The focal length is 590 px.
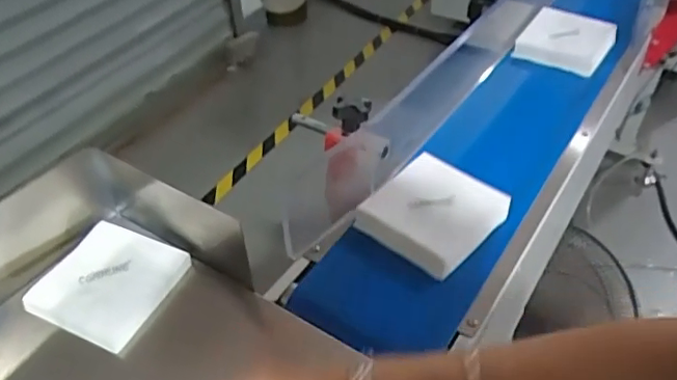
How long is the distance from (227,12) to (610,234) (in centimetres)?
163.1

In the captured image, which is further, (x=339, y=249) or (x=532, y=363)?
(x=339, y=249)

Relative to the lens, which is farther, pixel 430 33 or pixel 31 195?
pixel 430 33

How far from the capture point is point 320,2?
2.73 m

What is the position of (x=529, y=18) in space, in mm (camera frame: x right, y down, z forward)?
(307, -277, 959)

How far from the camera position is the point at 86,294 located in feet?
1.89

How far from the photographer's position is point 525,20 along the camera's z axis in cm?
95.4

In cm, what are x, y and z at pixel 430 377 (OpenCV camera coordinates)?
(5.7, 11.7, 37.0)

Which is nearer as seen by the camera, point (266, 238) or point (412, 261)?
point (412, 261)

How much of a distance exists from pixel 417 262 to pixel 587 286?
62.9 centimetres

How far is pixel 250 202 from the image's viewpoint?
1936 millimetres

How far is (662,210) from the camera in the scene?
1.83 m

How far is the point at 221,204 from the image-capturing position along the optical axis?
76.17 inches

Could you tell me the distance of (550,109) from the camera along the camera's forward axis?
2.745ft

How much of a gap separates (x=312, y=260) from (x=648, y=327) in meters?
0.33

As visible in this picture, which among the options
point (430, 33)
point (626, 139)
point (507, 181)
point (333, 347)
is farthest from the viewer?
point (430, 33)

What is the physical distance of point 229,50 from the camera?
2.57m

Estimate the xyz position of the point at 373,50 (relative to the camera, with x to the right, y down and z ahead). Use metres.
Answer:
(0.149, -0.599, 2.552)

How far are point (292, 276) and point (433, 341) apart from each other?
0.16 meters

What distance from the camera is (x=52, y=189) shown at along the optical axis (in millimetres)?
615

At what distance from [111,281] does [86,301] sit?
0.03 m

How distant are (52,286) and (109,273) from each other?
0.05 meters

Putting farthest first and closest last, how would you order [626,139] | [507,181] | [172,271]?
[626,139]
[507,181]
[172,271]
